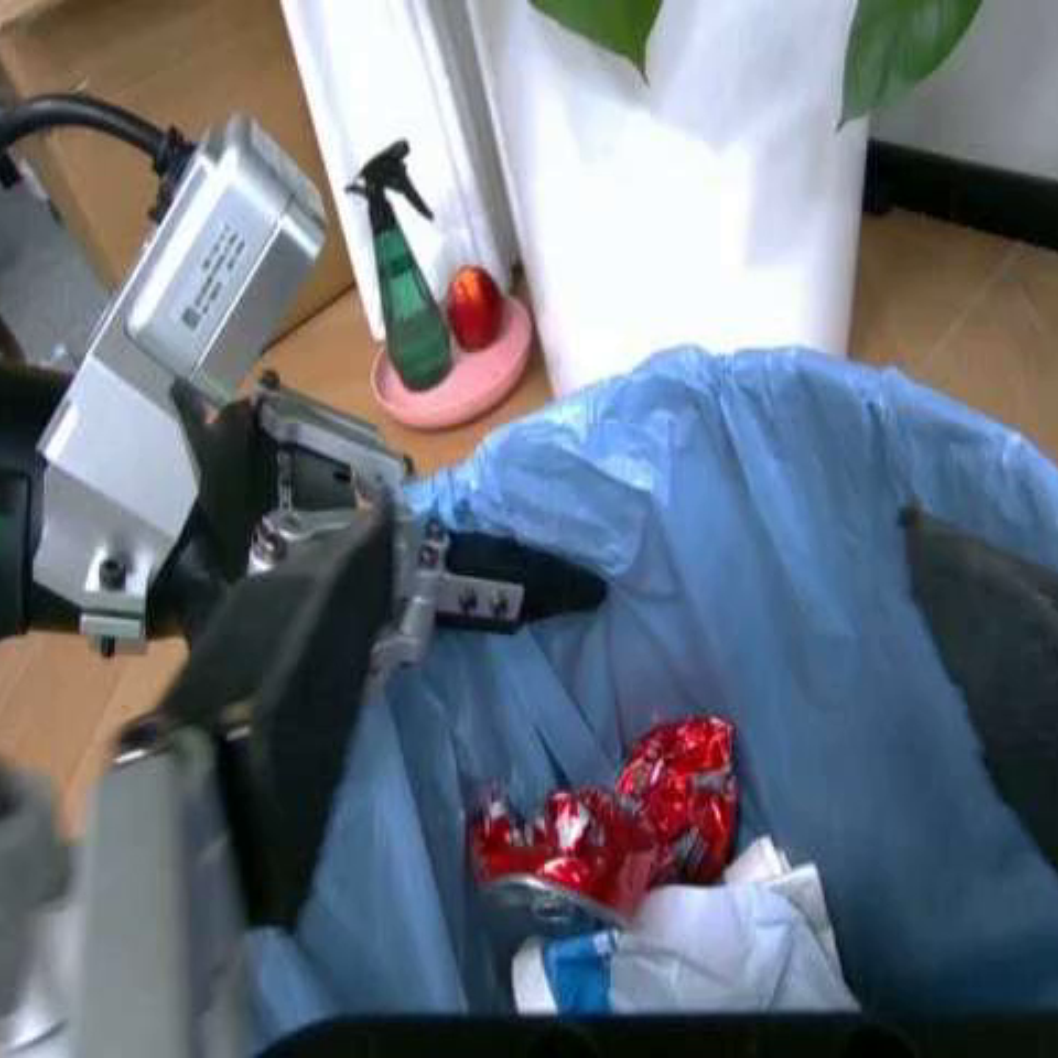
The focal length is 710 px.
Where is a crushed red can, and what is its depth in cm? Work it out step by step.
Location: (583, 860)
Edge pixels: (483, 885), (735, 787)
Apparent size = √((735 − 483)² + (885 − 787)²) = 270 px
Actual size ≈ 10.0 cm
Depth = focal length × actual size ÷ apparent size = 710 × 10.0 ÷ 270 = 26.3 cm
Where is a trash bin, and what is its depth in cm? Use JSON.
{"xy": [735, 490], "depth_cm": 21.8}
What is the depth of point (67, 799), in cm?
66.8
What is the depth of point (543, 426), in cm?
21.8
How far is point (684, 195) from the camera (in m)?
0.571
